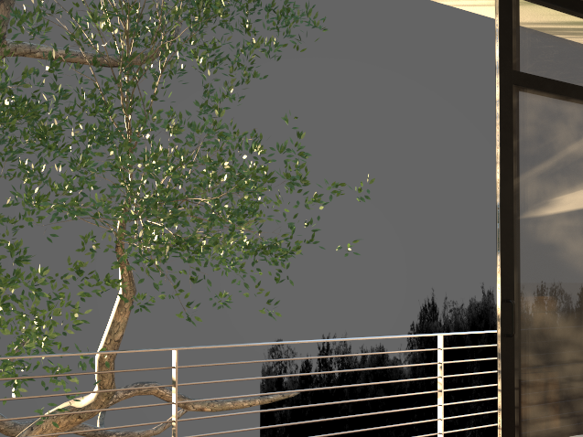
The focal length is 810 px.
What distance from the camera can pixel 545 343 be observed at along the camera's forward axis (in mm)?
3653

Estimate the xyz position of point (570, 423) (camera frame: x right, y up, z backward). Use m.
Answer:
(1.33, -0.99, -3.71)

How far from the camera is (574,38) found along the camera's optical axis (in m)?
3.89

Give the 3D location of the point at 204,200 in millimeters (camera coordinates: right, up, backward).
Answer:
(-743, 151, -7222)

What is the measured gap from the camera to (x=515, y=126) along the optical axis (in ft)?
11.9

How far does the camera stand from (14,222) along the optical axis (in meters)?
7.72

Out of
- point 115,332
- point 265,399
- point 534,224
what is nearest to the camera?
point 534,224

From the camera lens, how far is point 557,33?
3.82 metres

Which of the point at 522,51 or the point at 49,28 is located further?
the point at 49,28

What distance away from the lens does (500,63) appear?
3.59 metres

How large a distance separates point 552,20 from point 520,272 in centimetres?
124

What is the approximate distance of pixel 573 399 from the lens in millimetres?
3729

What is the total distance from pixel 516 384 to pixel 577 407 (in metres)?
0.45

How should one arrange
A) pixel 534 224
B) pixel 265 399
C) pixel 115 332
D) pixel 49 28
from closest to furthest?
pixel 534 224
pixel 49 28
pixel 115 332
pixel 265 399

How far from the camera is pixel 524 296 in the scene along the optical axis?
11.8 ft

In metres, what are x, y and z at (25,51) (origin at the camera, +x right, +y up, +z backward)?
(-3.31, 2.09, -10.85)

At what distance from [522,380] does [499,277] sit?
0.49 meters

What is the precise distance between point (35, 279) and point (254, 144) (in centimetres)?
213

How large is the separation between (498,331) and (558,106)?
114cm

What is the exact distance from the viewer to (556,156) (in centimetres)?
377

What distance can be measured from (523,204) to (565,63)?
30.2 inches

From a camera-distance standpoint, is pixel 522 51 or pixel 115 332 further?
pixel 115 332

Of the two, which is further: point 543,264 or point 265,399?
point 265,399
